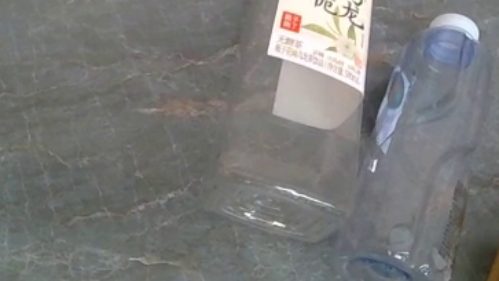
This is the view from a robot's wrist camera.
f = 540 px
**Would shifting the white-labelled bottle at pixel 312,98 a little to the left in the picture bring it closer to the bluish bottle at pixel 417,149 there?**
no

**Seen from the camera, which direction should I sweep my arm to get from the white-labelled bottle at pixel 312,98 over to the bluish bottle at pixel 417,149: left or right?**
right

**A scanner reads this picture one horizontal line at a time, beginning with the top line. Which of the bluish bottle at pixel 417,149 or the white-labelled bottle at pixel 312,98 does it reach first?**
the white-labelled bottle

